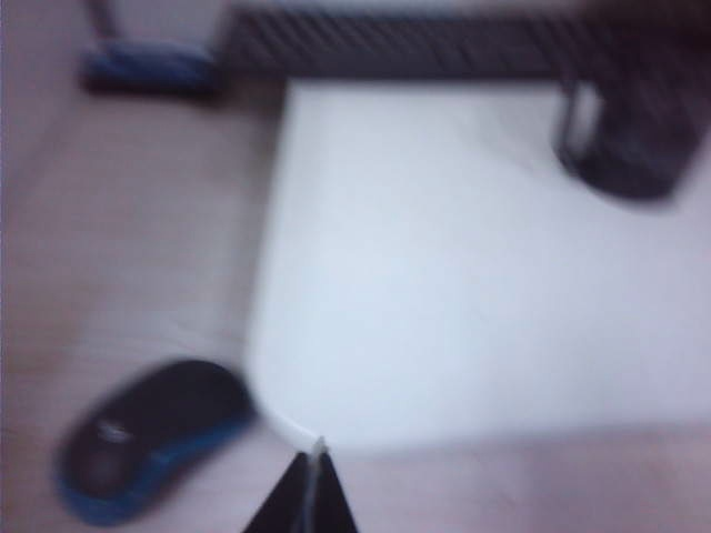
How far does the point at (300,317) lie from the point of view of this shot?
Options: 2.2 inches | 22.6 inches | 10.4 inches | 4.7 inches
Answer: 10.4 inches
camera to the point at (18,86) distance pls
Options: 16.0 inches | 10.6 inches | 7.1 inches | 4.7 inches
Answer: 16.0 inches
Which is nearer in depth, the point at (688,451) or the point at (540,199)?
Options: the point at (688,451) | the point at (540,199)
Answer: the point at (688,451)
